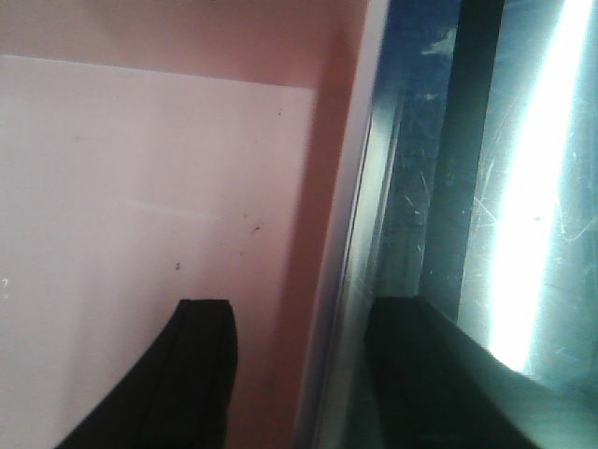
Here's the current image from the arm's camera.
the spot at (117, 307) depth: 20cm.
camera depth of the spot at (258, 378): 19cm.
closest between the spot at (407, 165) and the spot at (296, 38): The spot at (296, 38).
